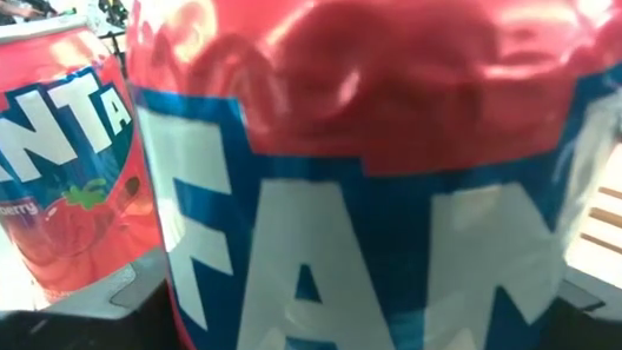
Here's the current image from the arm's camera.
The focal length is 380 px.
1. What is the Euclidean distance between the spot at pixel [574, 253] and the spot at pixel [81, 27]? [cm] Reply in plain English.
Straight line: 23.4cm.
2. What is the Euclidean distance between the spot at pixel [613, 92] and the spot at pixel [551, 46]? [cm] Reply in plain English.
Straight line: 1.3cm.
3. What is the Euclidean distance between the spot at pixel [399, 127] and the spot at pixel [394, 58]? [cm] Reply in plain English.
Straight line: 0.9cm.
